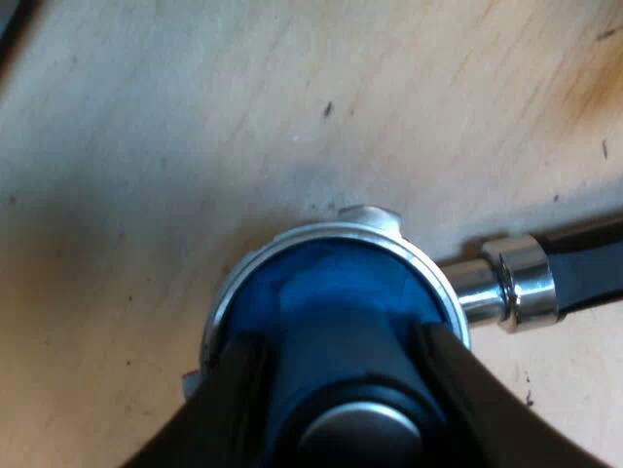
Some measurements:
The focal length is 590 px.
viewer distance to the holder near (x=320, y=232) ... 12.2 cm
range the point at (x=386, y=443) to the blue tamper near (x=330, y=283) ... 4.3 cm
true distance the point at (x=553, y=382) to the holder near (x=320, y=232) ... 8.9 cm
